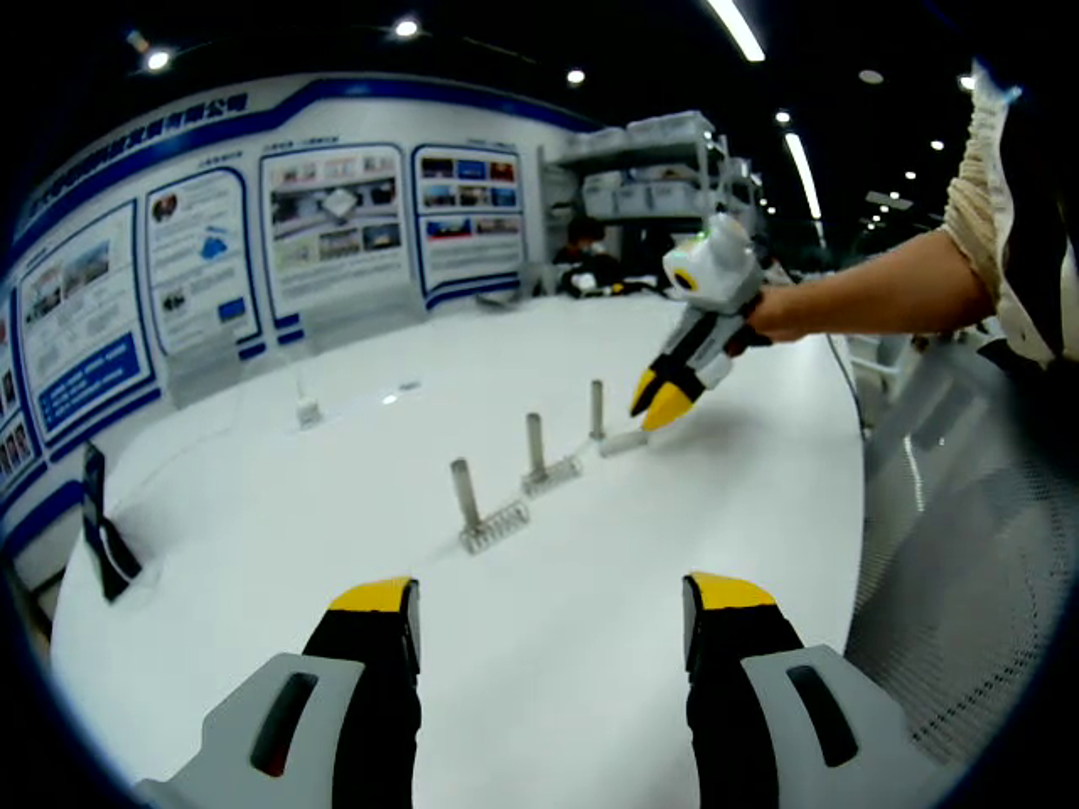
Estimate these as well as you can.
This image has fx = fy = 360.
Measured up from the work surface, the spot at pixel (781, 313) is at 13.3cm.
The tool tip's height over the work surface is 7.6cm.
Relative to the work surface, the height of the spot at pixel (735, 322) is 12.3cm.
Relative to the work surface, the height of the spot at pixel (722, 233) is 19.8cm.
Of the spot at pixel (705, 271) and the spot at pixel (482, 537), the spot at pixel (482, 537) is lower.
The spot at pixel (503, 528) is 0.0cm above the work surface.
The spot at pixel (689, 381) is 7.0cm above the work surface.
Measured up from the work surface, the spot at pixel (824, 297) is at 15.4cm.
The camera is 17.8cm above the work surface.
